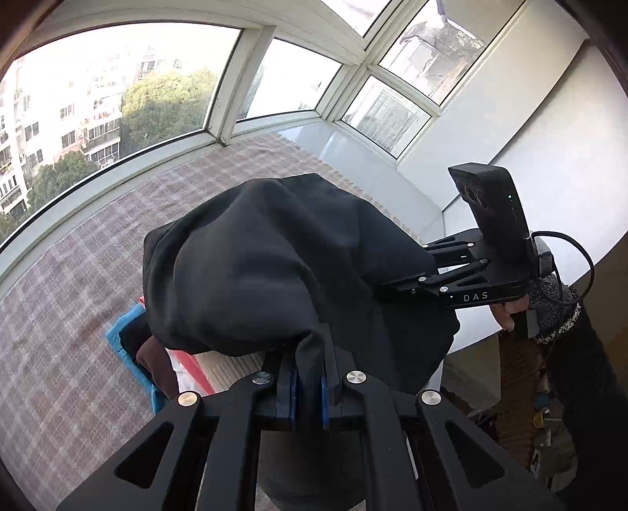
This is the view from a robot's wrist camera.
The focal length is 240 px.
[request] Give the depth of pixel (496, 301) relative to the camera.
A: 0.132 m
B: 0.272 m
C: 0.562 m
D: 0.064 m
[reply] A
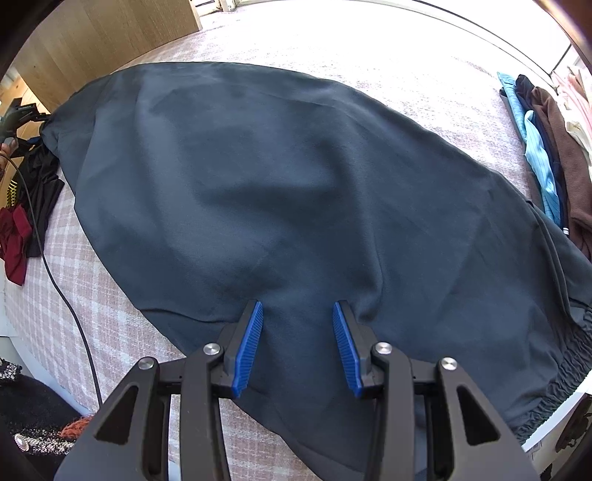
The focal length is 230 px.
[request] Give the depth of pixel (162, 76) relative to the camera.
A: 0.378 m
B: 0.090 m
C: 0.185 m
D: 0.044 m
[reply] C
